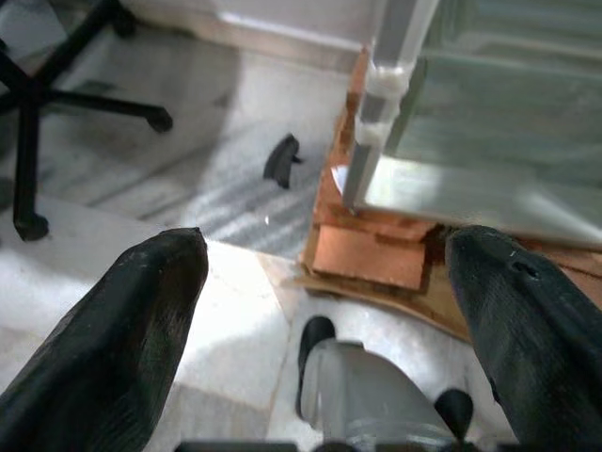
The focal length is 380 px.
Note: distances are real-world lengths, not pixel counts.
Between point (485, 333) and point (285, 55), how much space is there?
36.57 inches

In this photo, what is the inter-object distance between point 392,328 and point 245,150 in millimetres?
489

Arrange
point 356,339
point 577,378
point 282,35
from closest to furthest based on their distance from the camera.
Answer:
point 577,378, point 356,339, point 282,35

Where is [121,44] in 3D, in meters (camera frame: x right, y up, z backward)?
(-0.454, 0.457, -0.936)

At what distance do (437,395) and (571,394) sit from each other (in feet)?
2.37

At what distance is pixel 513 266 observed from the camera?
7.2 cm

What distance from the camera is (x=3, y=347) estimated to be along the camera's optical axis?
2.381 feet

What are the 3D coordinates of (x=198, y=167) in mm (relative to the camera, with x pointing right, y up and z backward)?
(-238, 136, -849)

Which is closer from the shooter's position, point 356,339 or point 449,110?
point 449,110

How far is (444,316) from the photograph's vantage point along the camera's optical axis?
724 millimetres

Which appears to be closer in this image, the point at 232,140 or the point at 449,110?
the point at 449,110

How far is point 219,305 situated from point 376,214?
0.35 meters

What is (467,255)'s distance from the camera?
0.284ft

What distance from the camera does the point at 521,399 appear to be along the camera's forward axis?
7.2cm

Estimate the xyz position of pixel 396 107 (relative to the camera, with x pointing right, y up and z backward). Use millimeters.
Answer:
(81, 107, -337)

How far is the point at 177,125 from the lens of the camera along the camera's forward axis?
880 mm

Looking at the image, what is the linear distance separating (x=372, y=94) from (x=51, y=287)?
762mm

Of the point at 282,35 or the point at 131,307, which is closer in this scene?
the point at 131,307

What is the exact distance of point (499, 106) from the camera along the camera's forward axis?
42.8 cm

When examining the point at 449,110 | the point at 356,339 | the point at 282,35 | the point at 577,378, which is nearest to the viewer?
the point at 577,378

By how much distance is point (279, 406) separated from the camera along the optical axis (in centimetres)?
68.1

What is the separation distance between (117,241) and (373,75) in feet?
2.29

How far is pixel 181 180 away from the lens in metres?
0.84
